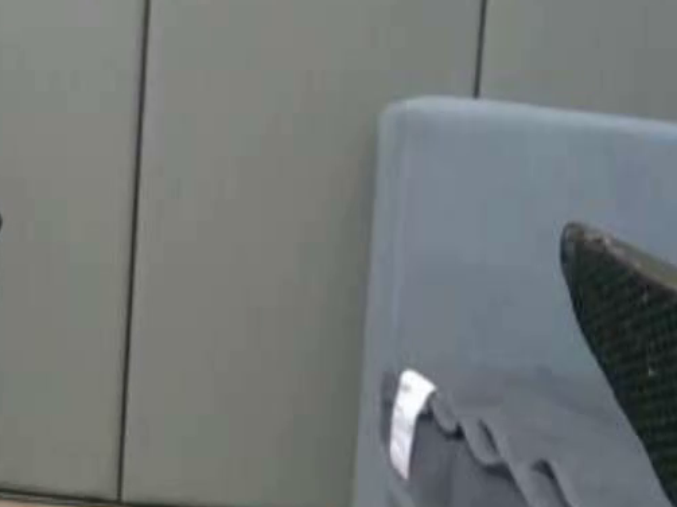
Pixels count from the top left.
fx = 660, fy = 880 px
In this image, the depth of the spot at pixel x=590, y=179 is roughly 1.014 m.
In this image, the depth of the spot at pixel x=73, y=326 is roughly 1.059 m.
In this image, the depth of the spot at pixel x=599, y=106 is roughly 1.227 m.
In this image, the depth of the spot at pixel x=337, y=24 is roughly 1.101 m.
In this image, the depth of the spot at pixel x=662, y=22 is roughly 1.235 m.
In this image, the depth of the spot at pixel x=32, y=223 is roughly 1.028 m.
